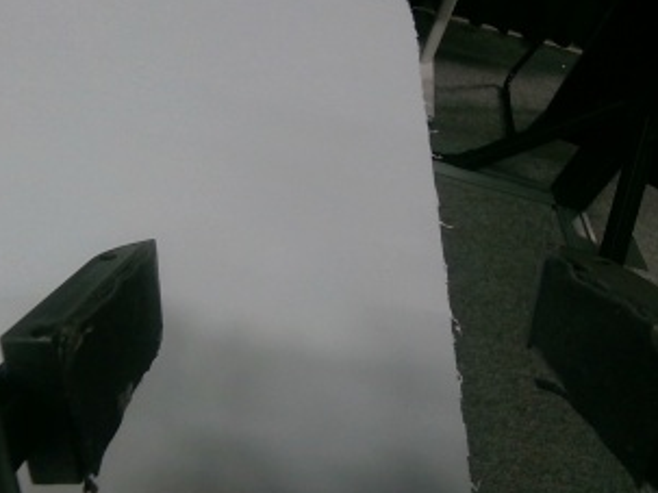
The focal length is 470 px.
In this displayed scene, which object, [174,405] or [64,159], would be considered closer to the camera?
[174,405]

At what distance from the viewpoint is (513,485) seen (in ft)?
2.516

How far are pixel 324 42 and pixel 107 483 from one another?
23.8 centimetres

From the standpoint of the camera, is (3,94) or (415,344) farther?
(3,94)

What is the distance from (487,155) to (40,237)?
1238mm

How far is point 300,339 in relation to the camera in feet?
0.448

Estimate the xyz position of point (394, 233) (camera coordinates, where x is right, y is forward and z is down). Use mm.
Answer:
(24, 176, -5)

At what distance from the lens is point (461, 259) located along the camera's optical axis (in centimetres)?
107.4

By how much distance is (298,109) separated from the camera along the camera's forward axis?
8.45 inches

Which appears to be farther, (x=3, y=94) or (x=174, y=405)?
(x=3, y=94)

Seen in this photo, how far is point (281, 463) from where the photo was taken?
0.113 m

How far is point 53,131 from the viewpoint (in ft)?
0.551

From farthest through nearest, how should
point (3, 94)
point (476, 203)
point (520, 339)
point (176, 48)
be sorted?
point (476, 203)
point (520, 339)
point (176, 48)
point (3, 94)

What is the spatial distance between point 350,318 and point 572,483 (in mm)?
840

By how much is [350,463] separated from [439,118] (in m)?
1.429

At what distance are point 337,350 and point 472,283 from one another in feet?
3.101

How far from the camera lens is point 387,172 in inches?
7.82

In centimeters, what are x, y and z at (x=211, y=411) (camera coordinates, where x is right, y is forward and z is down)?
(-3.0, 11.7, 4.2)

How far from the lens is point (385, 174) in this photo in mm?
198

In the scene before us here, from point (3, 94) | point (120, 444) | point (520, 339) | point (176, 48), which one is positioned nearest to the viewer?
point (120, 444)

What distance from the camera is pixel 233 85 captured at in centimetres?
21.5

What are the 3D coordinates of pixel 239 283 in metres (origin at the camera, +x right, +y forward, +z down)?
(-0.028, 0.144, 0.011)

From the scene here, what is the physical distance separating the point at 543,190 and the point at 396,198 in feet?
4.076
